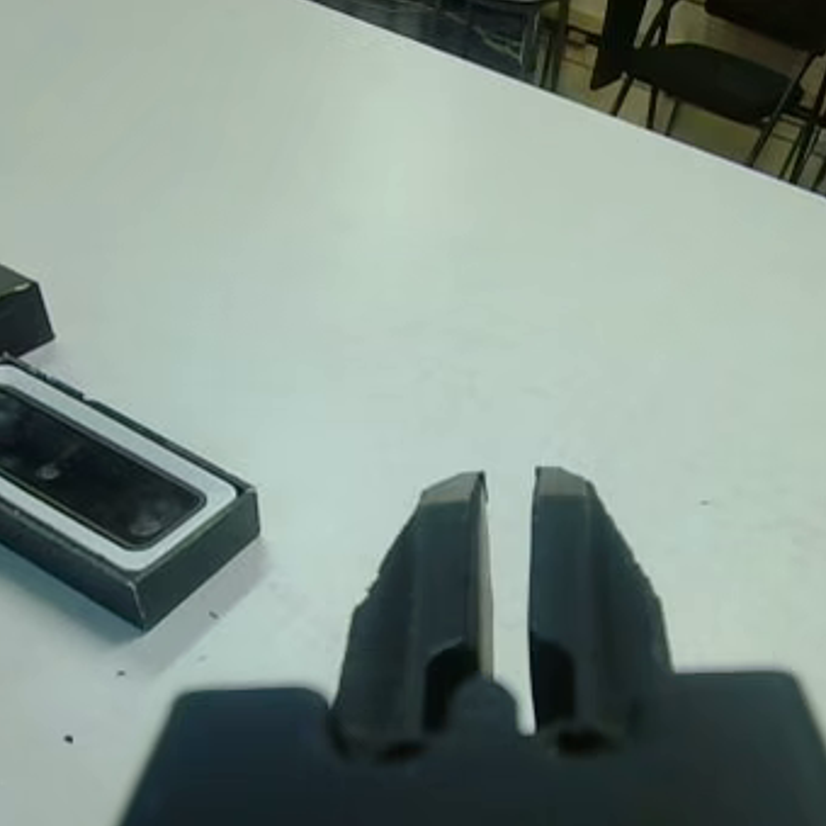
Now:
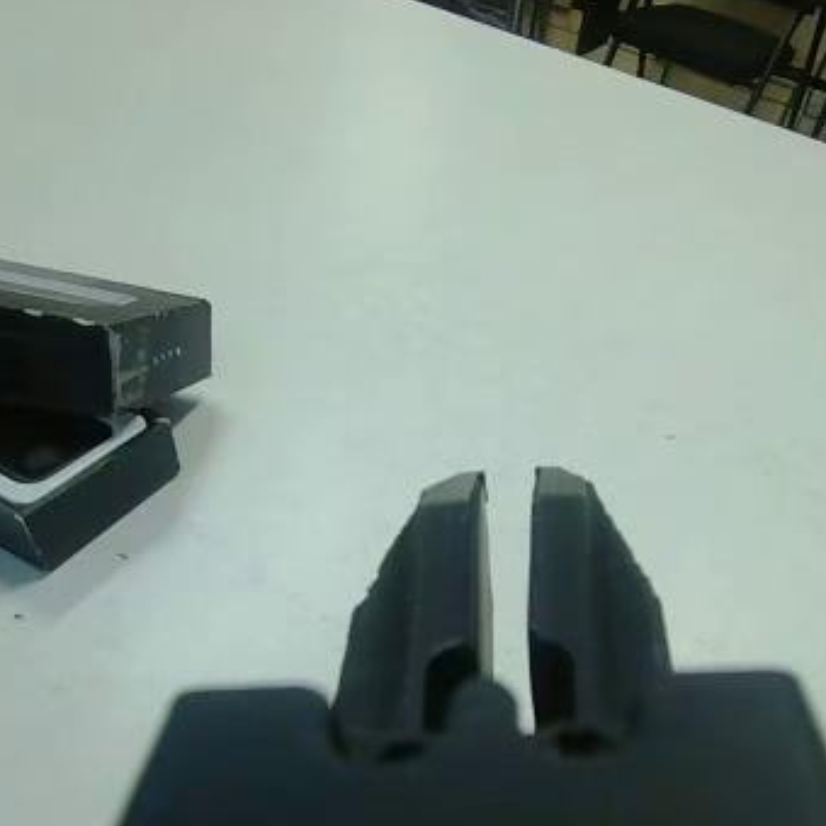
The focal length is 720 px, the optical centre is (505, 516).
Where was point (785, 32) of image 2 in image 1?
[796, 73]
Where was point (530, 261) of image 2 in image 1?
[569, 325]
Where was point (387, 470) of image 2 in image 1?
hidden
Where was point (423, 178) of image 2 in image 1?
[466, 240]
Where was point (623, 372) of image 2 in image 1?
[658, 438]
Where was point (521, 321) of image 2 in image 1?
[562, 386]
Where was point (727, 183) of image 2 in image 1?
[750, 246]
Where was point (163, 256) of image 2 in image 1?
[231, 318]
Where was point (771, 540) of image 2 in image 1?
[800, 606]
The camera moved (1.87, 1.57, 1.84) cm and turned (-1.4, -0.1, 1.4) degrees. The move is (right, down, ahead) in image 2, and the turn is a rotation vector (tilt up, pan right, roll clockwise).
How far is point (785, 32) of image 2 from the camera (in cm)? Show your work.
Match in image 1: (796, 73)
Lens distortion: small
Corrected for the turn = (796, 73) rotated by (1.4, 0.1, -1.4) degrees = (791, 41)
Disparity in y = 41 − 32 = 9 px, too small to triangulate
Depth ≈ 207.6 cm
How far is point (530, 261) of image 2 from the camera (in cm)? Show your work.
Match in image 1: (569, 325)
Lens distortion: small
Corrected for the turn = (569, 325) rotated by (1.4, 0.1, -1.4) degrees = (566, 304)
Disparity in y = 304 − 261 = 43 px
Pixels from centre = 304 − 516 = -212 px
Depth = (focal length × move down − pixels from centre × move ahead) ÷ disparity = (720 × 1.57 − (-212) × 1.84) ÷ 43 = (1130.4 − (-390.08)) ÷ 43 = 1520.48 ÷ 43 = 35.4 cm
